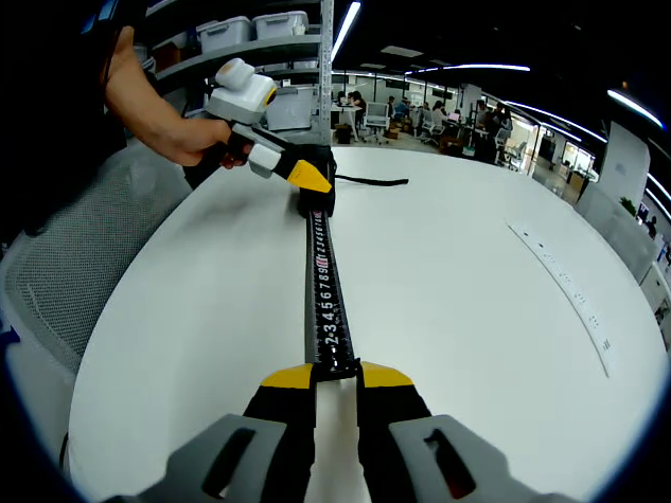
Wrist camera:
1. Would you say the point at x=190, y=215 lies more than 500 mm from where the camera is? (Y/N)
N.
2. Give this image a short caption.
Pulling out a black tape measure
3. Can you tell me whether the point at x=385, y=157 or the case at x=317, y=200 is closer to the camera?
The case at x=317, y=200.
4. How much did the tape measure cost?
I can't tell the tape measure's price from the picture.
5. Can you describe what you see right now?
My gripper is holding the end of a black tape measure stretched over a white table, while a person's hand holds another gripper at the tape's far end, with a power strip to the right and an office in the background.
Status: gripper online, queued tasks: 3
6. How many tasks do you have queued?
3 tasks
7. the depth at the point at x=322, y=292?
166 mm.
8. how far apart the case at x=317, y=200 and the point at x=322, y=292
140 mm.
